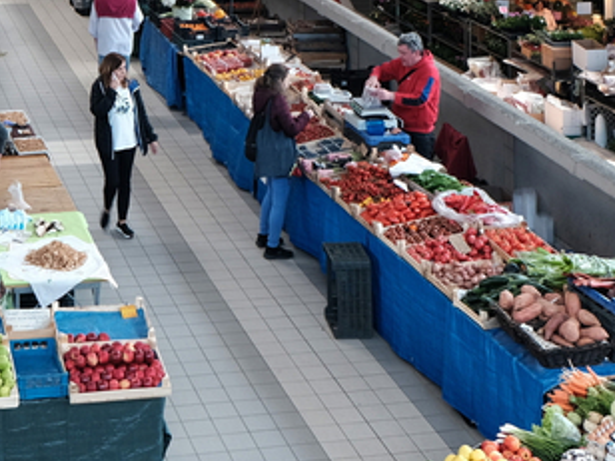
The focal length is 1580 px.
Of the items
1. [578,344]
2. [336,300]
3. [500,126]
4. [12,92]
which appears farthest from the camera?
[12,92]

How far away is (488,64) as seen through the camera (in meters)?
18.6

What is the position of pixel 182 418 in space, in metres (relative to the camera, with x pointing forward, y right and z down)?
(10.22, -0.81, 1.21)

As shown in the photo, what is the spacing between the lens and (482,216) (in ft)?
37.2

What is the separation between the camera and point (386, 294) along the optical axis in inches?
450

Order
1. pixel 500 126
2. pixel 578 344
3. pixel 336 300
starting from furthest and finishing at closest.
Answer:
pixel 500 126 > pixel 336 300 > pixel 578 344

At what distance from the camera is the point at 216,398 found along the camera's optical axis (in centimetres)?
1054

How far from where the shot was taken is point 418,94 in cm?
1351

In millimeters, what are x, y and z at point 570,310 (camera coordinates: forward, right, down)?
(9522, 1536, 468)

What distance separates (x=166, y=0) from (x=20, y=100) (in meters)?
2.35

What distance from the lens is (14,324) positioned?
31.1 feet

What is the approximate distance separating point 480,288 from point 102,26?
27.9 feet

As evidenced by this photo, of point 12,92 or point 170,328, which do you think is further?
point 12,92

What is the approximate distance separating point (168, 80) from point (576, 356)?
9.79 metres

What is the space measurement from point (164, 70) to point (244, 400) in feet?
28.1

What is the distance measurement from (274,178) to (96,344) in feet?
13.8

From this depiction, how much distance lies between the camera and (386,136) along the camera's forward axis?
43.6 ft

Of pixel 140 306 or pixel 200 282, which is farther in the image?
pixel 200 282

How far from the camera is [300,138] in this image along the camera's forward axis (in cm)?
1381

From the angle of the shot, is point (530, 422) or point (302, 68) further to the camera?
point (302, 68)

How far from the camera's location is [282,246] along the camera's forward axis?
1343 centimetres

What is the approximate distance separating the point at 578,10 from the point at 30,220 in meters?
9.76

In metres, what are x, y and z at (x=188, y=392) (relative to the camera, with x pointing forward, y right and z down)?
(10.63, -0.80, 1.09)
